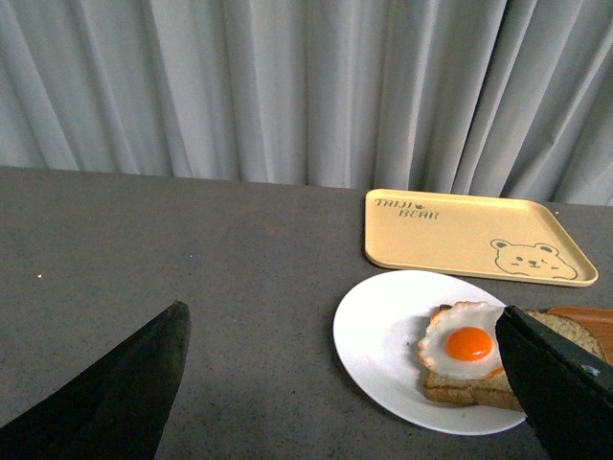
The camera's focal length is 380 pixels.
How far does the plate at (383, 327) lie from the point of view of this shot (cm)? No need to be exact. 42
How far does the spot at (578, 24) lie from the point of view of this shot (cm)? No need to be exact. 53
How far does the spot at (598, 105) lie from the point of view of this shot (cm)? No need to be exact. 60
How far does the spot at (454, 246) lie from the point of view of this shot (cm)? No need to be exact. 56
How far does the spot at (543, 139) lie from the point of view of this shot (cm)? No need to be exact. 63
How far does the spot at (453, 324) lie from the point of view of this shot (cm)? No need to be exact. 39
